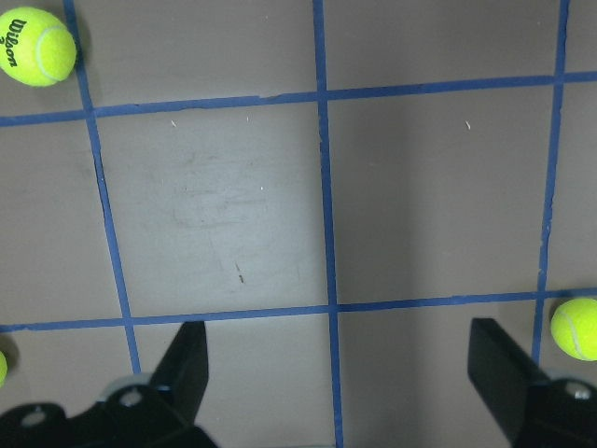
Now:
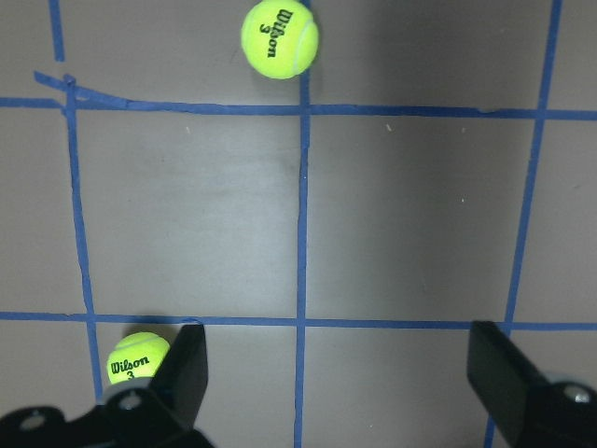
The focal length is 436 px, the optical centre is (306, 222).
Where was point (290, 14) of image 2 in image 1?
[23, 23]
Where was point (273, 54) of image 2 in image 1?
[15, 63]
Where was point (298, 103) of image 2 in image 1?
[80, 107]
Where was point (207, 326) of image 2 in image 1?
[37, 333]
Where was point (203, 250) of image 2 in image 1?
[18, 259]
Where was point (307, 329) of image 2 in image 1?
[135, 327]
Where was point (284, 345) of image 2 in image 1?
[117, 346]
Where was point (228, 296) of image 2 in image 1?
[51, 302]
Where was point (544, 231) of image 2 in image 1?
[350, 211]
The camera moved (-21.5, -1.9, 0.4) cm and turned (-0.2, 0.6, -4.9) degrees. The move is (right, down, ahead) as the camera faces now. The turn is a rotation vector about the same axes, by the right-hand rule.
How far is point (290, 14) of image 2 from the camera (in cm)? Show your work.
In image 1: (23, 23)
Lens distortion: small
Without the rotation = (23, 23) rotated by (0.2, -0.6, 4.9) degrees = (34, -4)
Parallax in x = 34 - 290 = -256 px
Pixels from centre = 34 - 306 = -272 px
Depth = (focal length × move right - pixels from centre × move ahead) / parallax = (436 × (-21.5) - (-272) × 0.4) / (-256) = (-9374 - (-108.8)) / (-256) = -9265.2 / (-256) = 36.2 cm
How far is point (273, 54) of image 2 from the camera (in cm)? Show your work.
In image 1: (15, 63)
Lens distortion: small
Without the rotation = (15, 63) rotated by (0.2, -0.6, 4.9) degrees = (23, 35)
Parallax in x = 23 - 273 = -250 px
Pixels from centre = 23 - 306 = -283 px
Depth = (focal length × move right - pixels from centre × move ahead) / parallax = (436 × (-21.5) - (-283) × 0.4) / (-250) = (-9374 - (-113.2)) / (-250) = -9260.8 / (-250) = 37.0 cm
